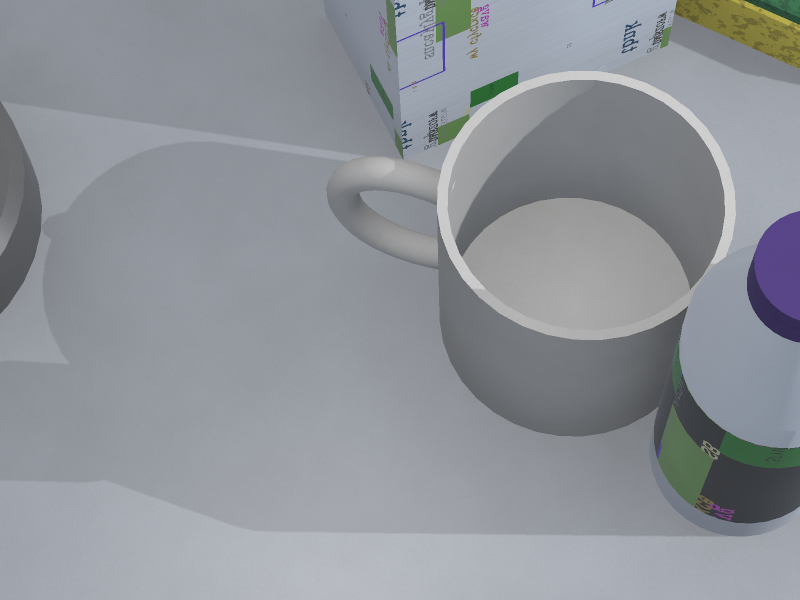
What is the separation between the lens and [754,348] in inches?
18.73

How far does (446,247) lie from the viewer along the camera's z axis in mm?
531

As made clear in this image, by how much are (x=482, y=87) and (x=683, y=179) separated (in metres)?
0.078

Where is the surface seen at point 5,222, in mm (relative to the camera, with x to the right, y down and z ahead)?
(-123, -24, 592)

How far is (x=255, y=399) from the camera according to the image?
603mm

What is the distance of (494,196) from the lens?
602mm

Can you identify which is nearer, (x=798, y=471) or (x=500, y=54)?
(x=798, y=471)

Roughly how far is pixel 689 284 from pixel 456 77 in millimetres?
100

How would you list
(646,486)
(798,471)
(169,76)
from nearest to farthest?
(798,471) < (646,486) < (169,76)

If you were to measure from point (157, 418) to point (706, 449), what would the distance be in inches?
7.02

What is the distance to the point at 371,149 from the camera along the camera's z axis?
63.6cm

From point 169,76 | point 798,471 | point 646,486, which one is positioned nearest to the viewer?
point 798,471

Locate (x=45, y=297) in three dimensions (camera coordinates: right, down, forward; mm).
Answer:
(-115, -1, 619)

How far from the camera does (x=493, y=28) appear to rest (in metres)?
0.581

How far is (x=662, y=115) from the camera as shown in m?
0.553

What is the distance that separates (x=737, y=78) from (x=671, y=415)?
0.154m

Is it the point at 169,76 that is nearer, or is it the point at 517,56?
the point at 517,56

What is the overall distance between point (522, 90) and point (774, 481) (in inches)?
5.19

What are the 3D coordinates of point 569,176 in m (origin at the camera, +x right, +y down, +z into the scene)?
(0.054, -0.039, 0.608)

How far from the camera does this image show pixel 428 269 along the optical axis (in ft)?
2.030

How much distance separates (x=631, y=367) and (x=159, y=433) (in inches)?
6.05

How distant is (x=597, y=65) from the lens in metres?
0.636

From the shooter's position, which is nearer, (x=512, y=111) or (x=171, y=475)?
(x=512, y=111)
